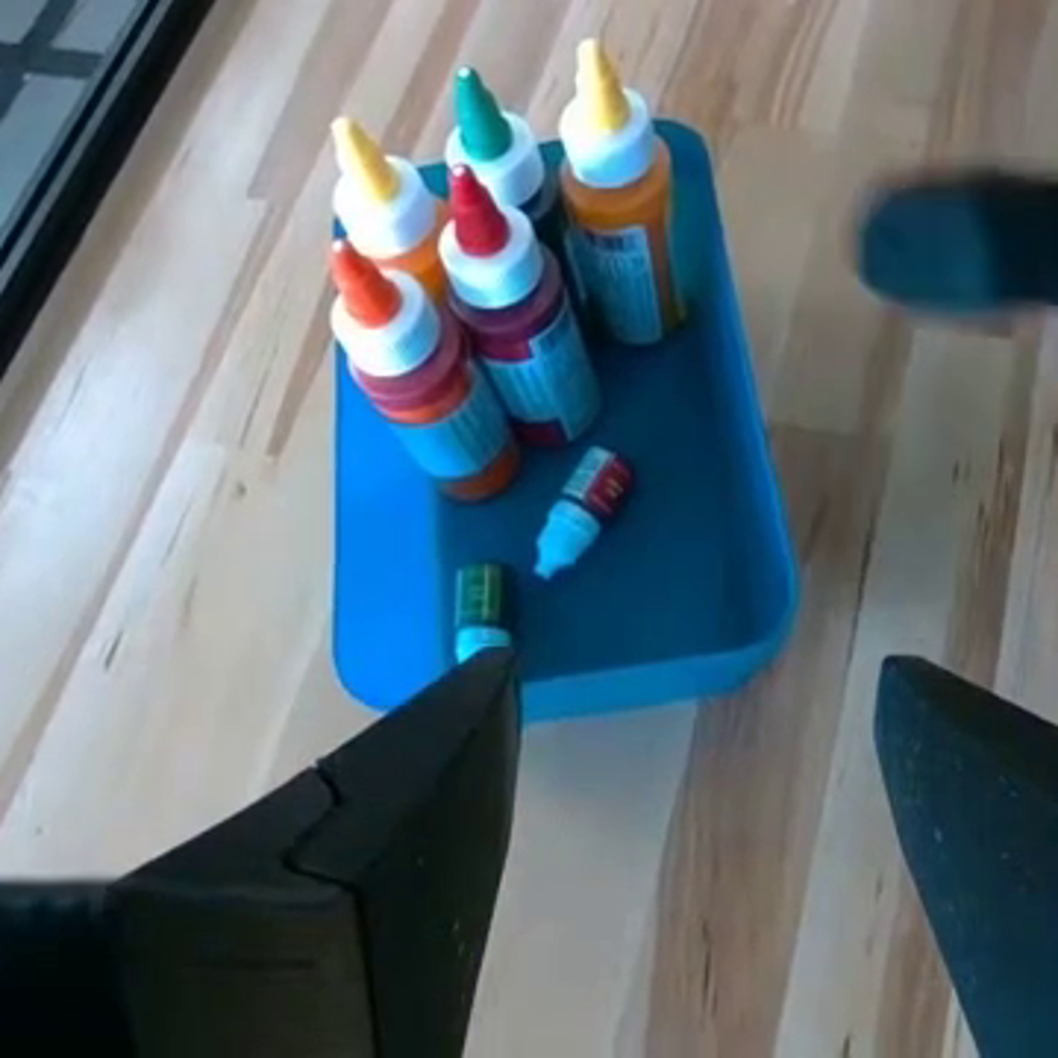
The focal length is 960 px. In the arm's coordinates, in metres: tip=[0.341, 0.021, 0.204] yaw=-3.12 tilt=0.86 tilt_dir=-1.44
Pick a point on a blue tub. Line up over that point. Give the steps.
Blue tub: at (568, 601)
Going straight down, the gripper lands at: (752, 917)
Gap right in the picture ~ -0.056 m
Gap up in the picture ~ 0.099 m
Picture right, in the arm's axes = (cos(yaw), sin(yaw)) = (cos(-3.12), sin(-3.12)) = (-1.000, -0.022)
Picture up, in the arm's axes = (-sin(yaw), cos(yaw)) = (0.022, -1.000)
Move = gap right * picture right + gap up * picture up = -0.056 * (-1.000, -0.022) + 0.099 * (0.022, -1.000) = (0.058, -0.098) m
Goal = tip + move = (0.341, 0.021) + (0.058, -0.098) = (0.399, -0.077) m
Distance to move = sqrt(0.058**2 + (-0.098)**2) = 0.114 m
Lined up before moving (within 0.02 m)? 0.114 >= 0.02, so no
